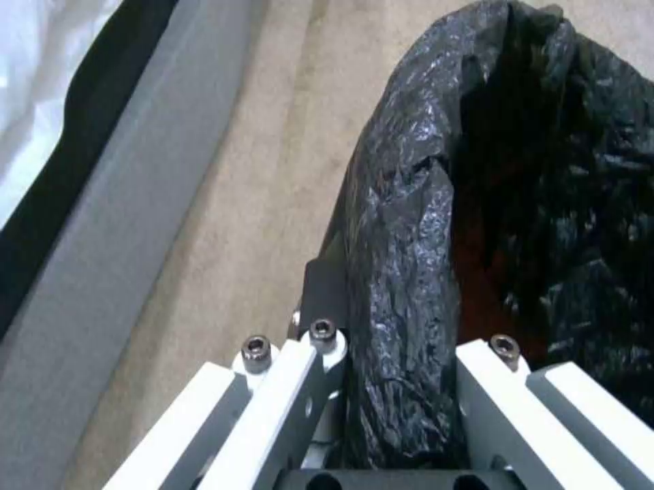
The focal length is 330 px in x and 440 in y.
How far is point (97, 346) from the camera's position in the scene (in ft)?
1.462

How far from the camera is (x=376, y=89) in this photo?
2.308ft

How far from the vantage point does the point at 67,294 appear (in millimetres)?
386

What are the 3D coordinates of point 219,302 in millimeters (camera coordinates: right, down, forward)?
(-172, 66, 524)

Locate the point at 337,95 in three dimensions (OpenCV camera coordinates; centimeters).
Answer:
(1.8, -24.0, 70.4)

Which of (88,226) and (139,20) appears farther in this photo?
(139,20)

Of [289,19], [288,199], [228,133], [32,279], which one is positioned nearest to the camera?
[32,279]

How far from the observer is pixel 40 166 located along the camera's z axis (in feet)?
0.957

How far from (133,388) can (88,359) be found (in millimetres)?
69

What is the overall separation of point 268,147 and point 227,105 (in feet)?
0.389

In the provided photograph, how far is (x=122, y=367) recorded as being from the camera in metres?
0.490

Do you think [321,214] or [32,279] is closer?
[32,279]

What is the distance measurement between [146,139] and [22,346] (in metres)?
0.243

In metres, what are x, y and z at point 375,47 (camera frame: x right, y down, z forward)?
(0.107, -0.345, 0.766)

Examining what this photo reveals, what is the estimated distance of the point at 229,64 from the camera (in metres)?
0.687

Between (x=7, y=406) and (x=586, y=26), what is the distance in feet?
3.598

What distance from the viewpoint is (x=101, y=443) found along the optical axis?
446mm

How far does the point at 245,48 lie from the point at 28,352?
24.79 inches

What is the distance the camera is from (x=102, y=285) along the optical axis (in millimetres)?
437

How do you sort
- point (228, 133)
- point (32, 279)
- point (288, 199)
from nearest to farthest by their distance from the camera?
1. point (32, 279)
2. point (288, 199)
3. point (228, 133)

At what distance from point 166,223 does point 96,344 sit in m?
0.172

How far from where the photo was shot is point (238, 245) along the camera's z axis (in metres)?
0.567

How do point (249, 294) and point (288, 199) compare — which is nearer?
point (249, 294)
